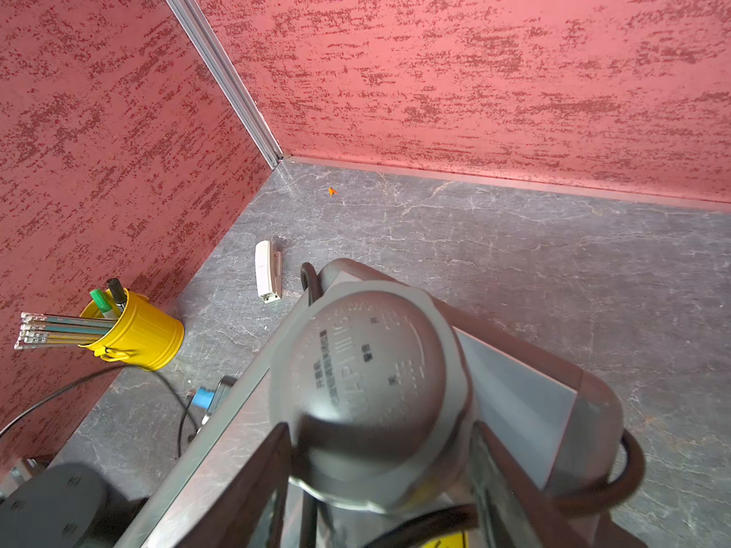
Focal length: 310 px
**Question:** Give me the range from the camera to the rounded dome seen at x=371, y=393.
(A) 200 mm (B) 58 mm (C) 87 mm (D) 132 mm
**Answer:** (C) 87 mm

**Question:** How far apart, point to point, are the point at x=436, y=155 and the point at x=447, y=23?
(A) 322 mm (B) 144 mm (C) 215 mm (D) 482 mm
**Answer:** (C) 215 mm

**Question:** The point at x=436, y=155 vs the point at x=461, y=474: is the first one nearer the camera?
(A) Yes (B) No
**Answer:** (B) No

**Question:** I need the actual distance from the point at x=44, y=128 to the rounded dome seen at x=371, y=393, not the on-screen one.
(A) 2972 mm (B) 656 mm (C) 1796 mm (D) 1085 mm
**Answer:** (B) 656 mm

**Question:** which is nearer, the point at x=258, y=92 or the point at x=459, y=245
(A) the point at x=459, y=245 (B) the point at x=258, y=92
**Answer:** (A) the point at x=459, y=245

**Question:** Where along the depth axis is the point at x=447, y=23, counting from the camera?
(A) 404 mm (B) 194 mm (C) 93 mm
**Answer:** (A) 404 mm

**Question:** distance camera the point at x=44, y=128
(A) 712 mm (B) 309 mm (C) 469 mm (D) 204 mm
**Answer:** (C) 469 mm

